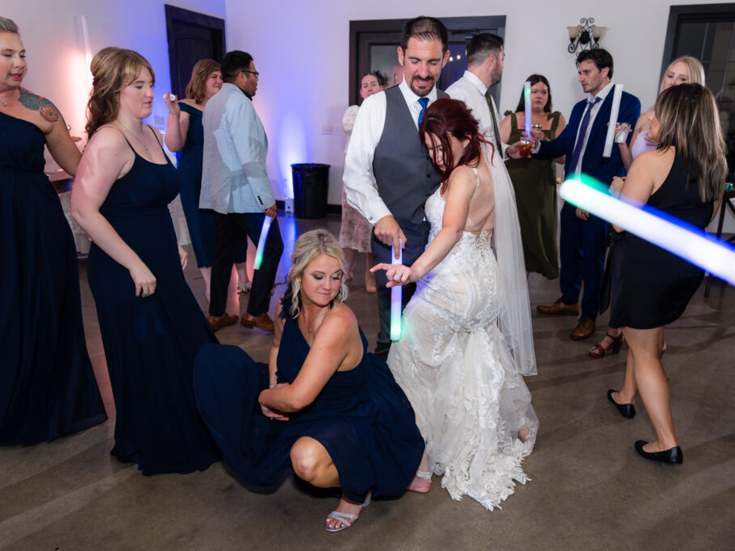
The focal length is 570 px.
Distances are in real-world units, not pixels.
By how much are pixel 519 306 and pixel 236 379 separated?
1.31 m

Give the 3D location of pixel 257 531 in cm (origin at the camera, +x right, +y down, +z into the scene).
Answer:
(-39, 91, 202)

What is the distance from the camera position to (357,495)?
195 centimetres

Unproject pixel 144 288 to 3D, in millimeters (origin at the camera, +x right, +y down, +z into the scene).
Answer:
(-812, 47, 2069)

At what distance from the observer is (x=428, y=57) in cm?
246

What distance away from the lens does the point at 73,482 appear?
225cm

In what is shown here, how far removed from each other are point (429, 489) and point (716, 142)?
1694mm

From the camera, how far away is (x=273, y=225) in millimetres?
3647

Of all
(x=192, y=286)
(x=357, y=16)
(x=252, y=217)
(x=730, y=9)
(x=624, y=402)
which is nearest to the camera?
(x=624, y=402)

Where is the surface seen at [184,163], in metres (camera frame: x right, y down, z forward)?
(-1.33, -0.82, 4.14)

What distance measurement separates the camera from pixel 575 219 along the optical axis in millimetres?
3916

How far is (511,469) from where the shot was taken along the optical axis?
2332 mm

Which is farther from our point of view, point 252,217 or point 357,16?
point 357,16

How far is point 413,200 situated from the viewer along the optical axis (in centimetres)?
255

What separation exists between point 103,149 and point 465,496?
1846 mm

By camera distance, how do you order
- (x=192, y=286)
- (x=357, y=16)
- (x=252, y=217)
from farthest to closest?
(x=357, y=16) → (x=192, y=286) → (x=252, y=217)

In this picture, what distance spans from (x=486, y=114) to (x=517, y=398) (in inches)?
56.3

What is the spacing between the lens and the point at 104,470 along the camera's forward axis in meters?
2.34

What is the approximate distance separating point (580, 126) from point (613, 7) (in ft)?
11.4

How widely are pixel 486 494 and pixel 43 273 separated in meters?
2.03

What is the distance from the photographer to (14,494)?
7.12 ft

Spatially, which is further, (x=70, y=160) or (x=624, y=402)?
(x=624, y=402)

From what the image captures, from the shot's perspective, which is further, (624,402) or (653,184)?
(624,402)
